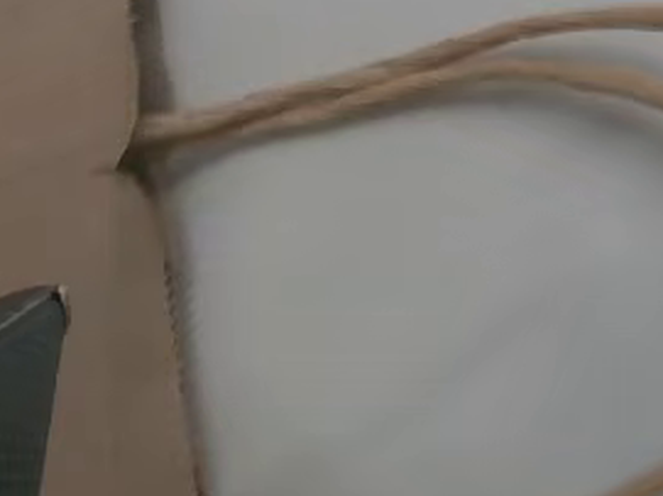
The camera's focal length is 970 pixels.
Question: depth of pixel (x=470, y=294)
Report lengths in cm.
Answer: 13.1 cm.

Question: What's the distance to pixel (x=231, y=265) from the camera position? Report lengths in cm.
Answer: 14.4 cm.

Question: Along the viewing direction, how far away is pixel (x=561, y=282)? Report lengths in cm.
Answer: 12.8 cm.

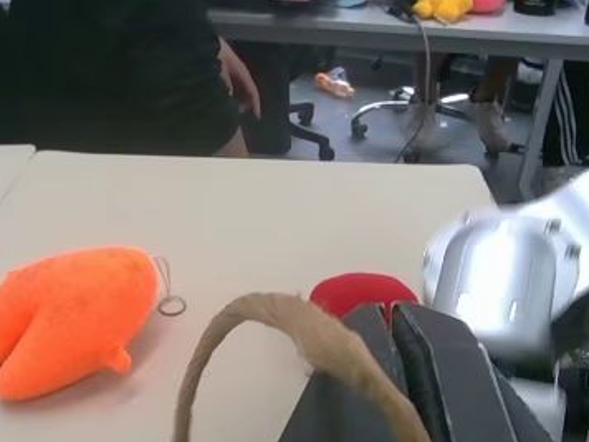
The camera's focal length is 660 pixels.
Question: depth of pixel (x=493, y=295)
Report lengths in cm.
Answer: 21.0 cm.

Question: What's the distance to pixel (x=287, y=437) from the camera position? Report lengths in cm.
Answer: 7.1 cm.

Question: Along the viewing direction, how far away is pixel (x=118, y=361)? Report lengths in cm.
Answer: 39.4 cm.

